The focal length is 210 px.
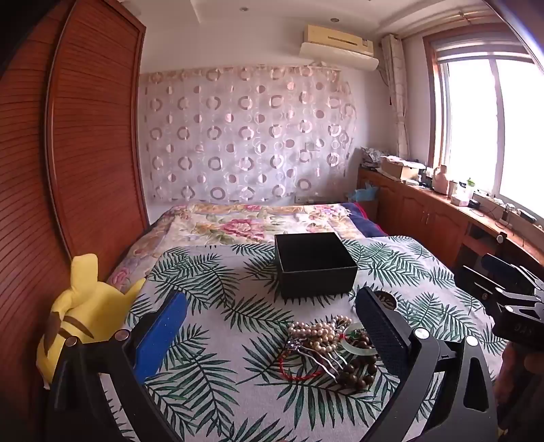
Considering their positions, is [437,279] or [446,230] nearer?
[437,279]

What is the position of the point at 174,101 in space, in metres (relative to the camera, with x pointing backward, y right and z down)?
(-1.687, -0.999, -1.345)

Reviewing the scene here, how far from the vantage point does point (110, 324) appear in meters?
0.41

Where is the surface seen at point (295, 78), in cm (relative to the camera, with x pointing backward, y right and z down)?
(-173.9, 25.0, -159.3)

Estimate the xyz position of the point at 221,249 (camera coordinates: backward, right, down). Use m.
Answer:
(-0.483, -0.117, 0.043)

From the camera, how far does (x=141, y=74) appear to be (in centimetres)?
145.4

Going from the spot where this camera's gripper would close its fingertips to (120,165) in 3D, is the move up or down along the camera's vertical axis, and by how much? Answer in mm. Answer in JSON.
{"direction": "up", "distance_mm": 406}

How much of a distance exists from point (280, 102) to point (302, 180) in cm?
88.0

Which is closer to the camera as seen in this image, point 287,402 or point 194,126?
point 287,402

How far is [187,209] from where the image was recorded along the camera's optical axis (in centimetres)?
141.7

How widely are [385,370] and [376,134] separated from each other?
2.54 meters

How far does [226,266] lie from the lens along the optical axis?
1.394 ft

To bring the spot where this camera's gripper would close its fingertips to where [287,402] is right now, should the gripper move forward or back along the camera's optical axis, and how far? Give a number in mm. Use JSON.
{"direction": "forward", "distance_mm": 47}

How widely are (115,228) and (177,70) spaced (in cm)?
180.3

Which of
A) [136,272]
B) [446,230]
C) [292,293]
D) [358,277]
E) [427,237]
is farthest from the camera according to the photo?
[427,237]

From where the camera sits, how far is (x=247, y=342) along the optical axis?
259 millimetres

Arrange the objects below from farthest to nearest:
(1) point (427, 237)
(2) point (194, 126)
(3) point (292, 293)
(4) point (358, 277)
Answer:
(2) point (194, 126) → (1) point (427, 237) → (4) point (358, 277) → (3) point (292, 293)

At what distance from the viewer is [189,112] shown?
1.77 m

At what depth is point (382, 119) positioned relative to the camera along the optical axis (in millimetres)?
1989

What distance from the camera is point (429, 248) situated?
125.7cm

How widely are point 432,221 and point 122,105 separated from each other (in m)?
2.18

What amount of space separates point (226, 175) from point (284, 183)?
2.043ft

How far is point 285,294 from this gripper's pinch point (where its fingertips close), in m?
0.22

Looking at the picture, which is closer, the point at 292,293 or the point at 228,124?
the point at 292,293

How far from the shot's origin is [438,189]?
1.33m

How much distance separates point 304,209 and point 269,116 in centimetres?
109.7

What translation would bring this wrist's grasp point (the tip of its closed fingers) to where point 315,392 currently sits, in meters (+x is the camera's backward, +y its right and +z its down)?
(-0.058, 0.051, 0.154)
